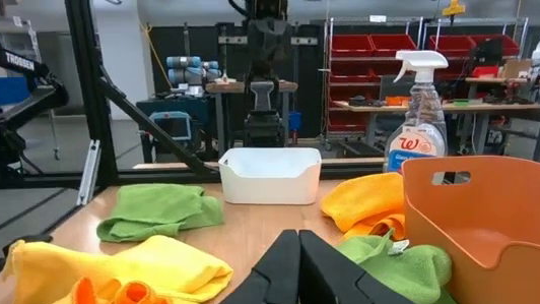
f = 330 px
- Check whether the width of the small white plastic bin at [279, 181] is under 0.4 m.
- yep
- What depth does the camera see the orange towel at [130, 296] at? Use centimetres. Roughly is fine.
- Its depth is about 25 cm.
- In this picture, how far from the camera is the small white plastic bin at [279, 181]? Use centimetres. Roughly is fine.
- Close to 59 cm.
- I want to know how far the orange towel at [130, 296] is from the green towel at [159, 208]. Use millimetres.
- Close to 311 mm.
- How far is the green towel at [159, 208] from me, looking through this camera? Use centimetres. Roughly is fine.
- Depth: 55 cm.
